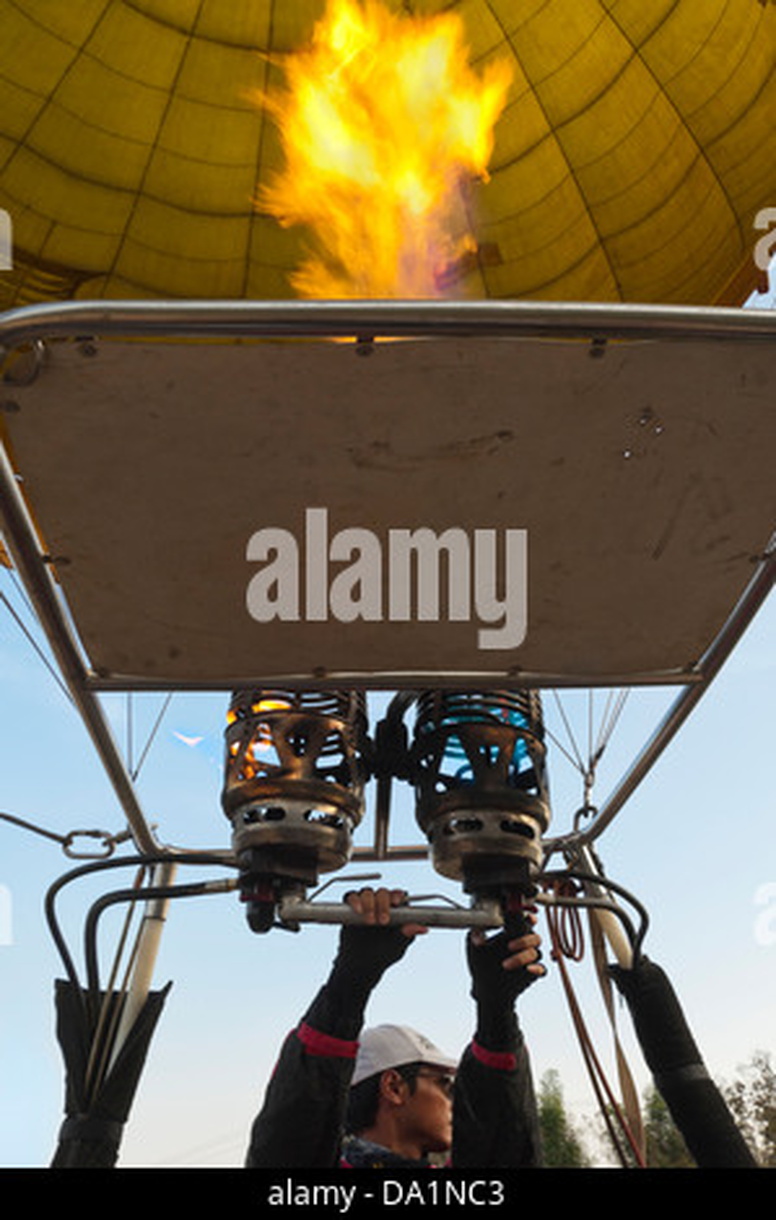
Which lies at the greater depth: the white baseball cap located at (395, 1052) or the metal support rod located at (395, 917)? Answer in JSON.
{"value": "white baseball cap"}
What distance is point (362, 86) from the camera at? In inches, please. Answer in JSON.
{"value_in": 118.7}
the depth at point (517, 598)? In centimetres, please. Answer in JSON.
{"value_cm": 236.4}
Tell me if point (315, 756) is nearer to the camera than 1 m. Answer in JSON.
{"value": false}
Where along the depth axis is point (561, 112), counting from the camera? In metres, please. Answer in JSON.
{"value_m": 3.198}
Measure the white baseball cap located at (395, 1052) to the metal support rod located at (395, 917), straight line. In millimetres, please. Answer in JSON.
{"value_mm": 1279}
